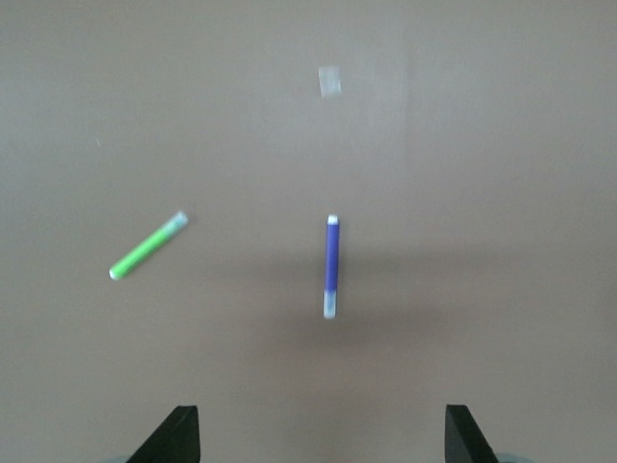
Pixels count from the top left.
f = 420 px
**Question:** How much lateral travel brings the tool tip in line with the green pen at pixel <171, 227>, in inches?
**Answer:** I'd say 8.7 in left.

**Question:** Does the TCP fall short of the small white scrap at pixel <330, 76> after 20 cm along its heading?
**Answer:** yes

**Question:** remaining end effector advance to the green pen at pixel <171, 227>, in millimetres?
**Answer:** Something like 381 mm.

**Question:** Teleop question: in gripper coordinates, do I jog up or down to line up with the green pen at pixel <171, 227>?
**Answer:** The gripper should go up.

